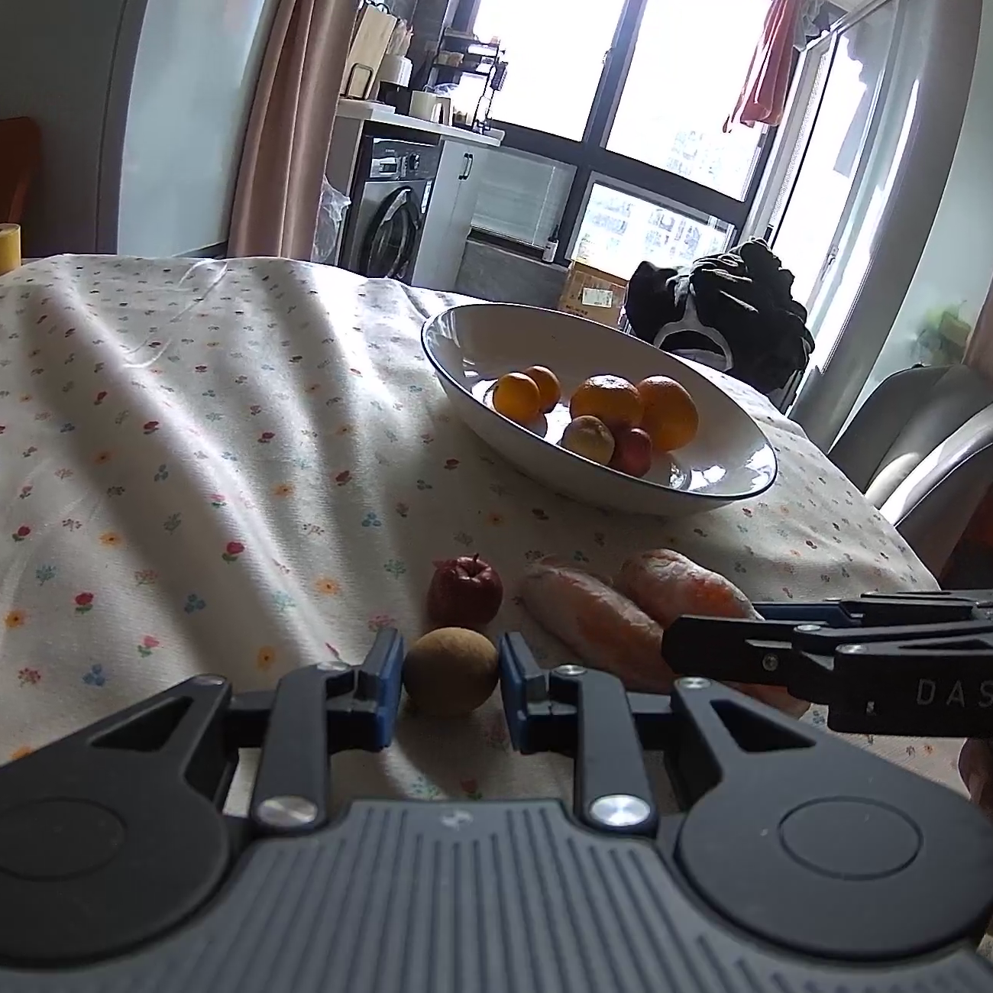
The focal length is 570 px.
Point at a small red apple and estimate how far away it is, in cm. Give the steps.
Location: (467, 587)
Endpoints: (428, 591), (502, 591)
Apparent span = 502 - 428 = 74 px
Actual span ≈ 2.4 cm
Distance = focal length * actual span / apparent span = 570 * 2.4 / 74 = 18.5 cm
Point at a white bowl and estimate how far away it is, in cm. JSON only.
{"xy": [475, 343], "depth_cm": 32.7}
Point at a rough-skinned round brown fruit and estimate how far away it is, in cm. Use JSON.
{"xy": [450, 674], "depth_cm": 13.9}
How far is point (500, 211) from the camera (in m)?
2.578
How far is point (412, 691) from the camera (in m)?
0.142
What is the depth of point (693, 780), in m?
0.072
